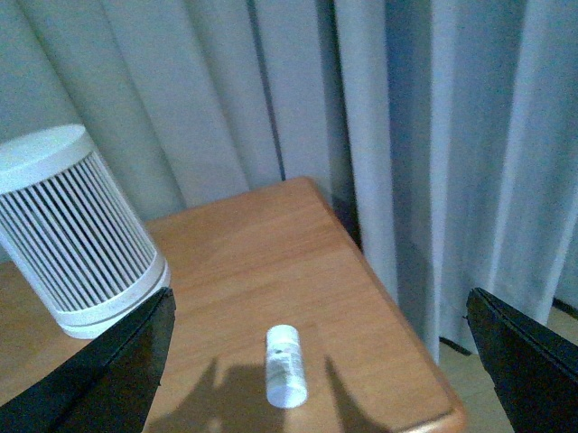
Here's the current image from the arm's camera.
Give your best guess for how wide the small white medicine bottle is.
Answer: ~0.028 metres
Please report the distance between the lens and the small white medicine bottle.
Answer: ~0.259 metres
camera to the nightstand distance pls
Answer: ~0.402 metres
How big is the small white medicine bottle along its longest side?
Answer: ~0.064 metres
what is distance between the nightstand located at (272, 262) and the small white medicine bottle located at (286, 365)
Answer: ~0.155 metres
